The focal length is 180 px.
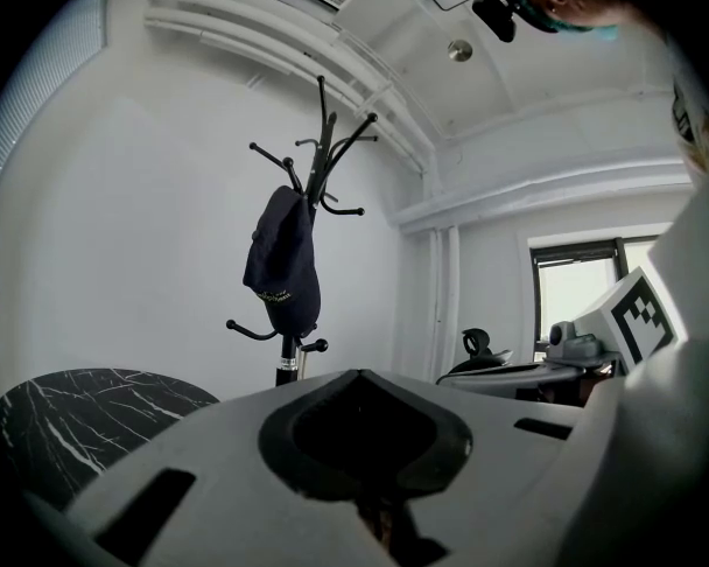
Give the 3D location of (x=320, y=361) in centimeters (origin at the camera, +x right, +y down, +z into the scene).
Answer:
(-22.1, 49.7, 106.2)

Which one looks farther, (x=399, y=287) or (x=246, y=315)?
(x=399, y=287)

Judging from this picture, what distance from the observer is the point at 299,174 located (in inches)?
41.03

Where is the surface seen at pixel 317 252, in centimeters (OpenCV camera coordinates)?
(-23.6, -19.9, 110.7)

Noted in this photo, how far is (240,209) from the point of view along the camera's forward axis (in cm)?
81.7

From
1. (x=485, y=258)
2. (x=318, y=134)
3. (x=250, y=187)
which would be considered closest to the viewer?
(x=250, y=187)

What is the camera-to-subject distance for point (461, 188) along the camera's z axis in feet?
3.84

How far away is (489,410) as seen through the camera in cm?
4.4

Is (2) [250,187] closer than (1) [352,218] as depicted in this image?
Yes

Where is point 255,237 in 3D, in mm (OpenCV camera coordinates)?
(-145, -68, 236)

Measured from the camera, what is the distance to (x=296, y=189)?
334 mm

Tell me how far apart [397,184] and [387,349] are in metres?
1.71

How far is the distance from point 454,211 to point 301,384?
67.79 inches

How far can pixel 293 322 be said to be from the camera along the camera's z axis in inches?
12.51

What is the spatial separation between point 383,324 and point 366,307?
10.22 inches

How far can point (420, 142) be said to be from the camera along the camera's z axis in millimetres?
1452

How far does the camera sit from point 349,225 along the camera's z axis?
1.30 m

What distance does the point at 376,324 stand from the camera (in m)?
1.43

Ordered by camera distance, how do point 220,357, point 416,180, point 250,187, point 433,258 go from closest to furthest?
point 220,357 → point 250,187 → point 433,258 → point 416,180

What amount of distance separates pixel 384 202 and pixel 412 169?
0.76 metres

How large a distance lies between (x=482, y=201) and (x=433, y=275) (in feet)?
2.56

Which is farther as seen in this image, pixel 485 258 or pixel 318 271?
pixel 485 258

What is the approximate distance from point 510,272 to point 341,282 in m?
1.41
